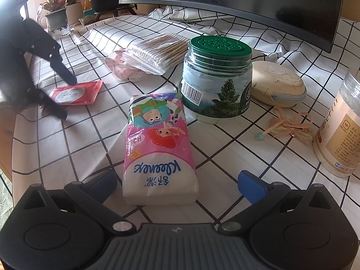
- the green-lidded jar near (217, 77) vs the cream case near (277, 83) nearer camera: The green-lidded jar
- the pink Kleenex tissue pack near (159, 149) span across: 52 millimetres
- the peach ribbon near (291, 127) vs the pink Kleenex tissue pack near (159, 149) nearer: The pink Kleenex tissue pack
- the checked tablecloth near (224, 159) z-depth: 164 millimetres
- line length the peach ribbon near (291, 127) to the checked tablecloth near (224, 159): 97 millimetres
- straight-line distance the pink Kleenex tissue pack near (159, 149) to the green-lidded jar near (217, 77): 80 millimetres
